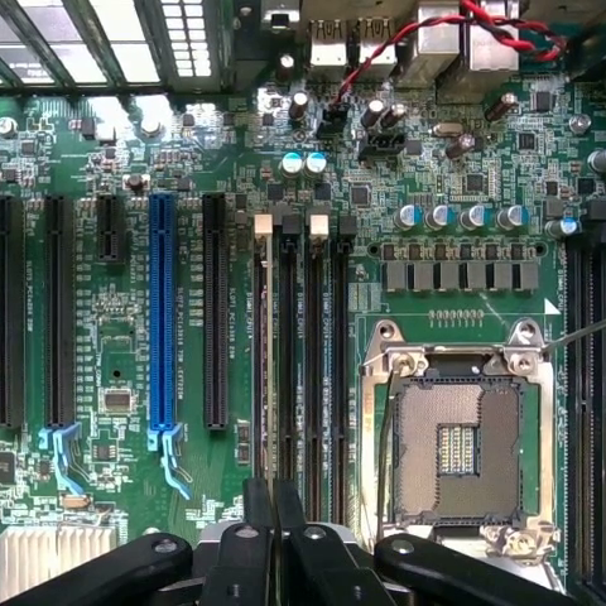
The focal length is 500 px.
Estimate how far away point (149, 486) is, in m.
0.198
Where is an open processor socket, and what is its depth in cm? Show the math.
Location: (455, 447)
Endpoints: (362, 442), (554, 441)
Apparent span = sqrt((554 - 362)**2 + (442 - 441)**2) = 192 px
Physical span ~ 7.7 cm
Depth = focal length * physical span / apparent span = 500 * 7.7 / 192 = 20.1 cm
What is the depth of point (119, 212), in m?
0.197
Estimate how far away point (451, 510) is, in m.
0.195
